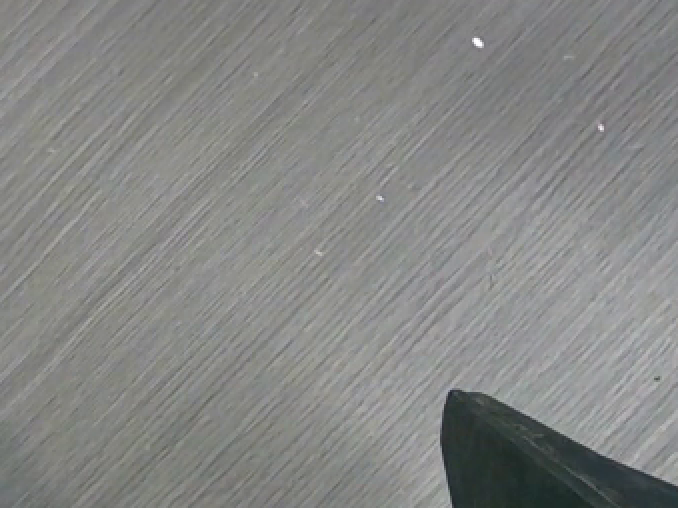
Estimate the real-world distance between the point at (21, 233) and the point at (213, 13).
=> I get 13.2 cm.
In three-dimensional space, how far apart are the point at (585, 381) and the point at (211, 61)?
=> It comes to 20.7 cm.
What depth does the camera see the point at (213, 13) at?
=> Somewhere near 39.1 cm.
Along the viewing direction, how far away is the point at (21, 233)?
=> I'd say 36.7 cm.
How far away from the viewer does the point at (115, 375) sit?
=> Approximately 35.4 cm.
